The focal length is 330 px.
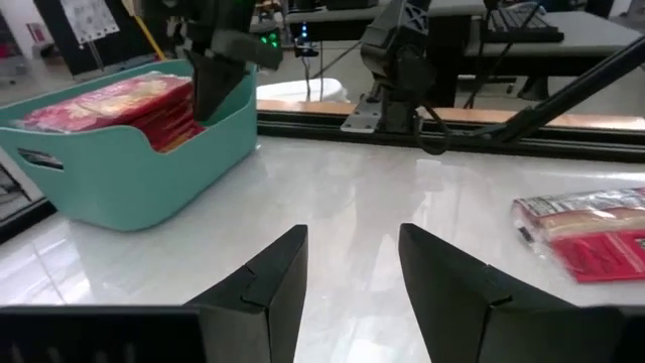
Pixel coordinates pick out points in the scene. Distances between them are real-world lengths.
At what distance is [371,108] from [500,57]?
332 millimetres

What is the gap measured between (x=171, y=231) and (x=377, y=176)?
9.39 inches

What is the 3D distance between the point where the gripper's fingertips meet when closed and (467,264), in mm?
42

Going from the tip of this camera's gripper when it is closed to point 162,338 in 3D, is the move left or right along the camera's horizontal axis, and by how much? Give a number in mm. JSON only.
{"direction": "left", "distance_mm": 28}

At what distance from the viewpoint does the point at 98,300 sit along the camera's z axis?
26.6 cm

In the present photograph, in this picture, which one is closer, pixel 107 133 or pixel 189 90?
pixel 107 133

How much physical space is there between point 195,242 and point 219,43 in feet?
0.611

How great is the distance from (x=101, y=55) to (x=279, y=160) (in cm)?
561.9

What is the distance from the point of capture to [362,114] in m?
0.520

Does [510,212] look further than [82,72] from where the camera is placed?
No

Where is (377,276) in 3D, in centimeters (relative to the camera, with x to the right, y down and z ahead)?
(4.3, 7.6, 26.8)

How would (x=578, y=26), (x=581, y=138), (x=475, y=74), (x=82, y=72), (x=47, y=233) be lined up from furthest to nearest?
(x=82, y=72)
(x=578, y=26)
(x=475, y=74)
(x=581, y=138)
(x=47, y=233)

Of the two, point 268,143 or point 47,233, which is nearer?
point 47,233

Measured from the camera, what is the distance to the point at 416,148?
17.92 inches

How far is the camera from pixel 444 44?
0.669 m

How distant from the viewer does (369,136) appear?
0.470m

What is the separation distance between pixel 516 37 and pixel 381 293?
0.681 m

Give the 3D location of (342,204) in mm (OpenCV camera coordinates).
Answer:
(19, 21, 357)

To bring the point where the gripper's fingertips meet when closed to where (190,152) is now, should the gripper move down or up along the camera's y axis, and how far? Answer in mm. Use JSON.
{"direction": "up", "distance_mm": 53}

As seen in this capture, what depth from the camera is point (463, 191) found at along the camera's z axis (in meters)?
0.361

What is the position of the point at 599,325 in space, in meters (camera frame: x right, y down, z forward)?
(0.032, 0.016, 0.037)

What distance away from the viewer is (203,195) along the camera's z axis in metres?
0.393

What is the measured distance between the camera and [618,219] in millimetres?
281

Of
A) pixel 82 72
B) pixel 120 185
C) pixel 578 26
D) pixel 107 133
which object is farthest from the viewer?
pixel 82 72

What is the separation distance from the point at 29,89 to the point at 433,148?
5.288 meters

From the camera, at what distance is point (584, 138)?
0.424 meters

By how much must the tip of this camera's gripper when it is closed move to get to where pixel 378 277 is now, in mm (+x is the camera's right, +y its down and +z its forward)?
(34, 57, 158)
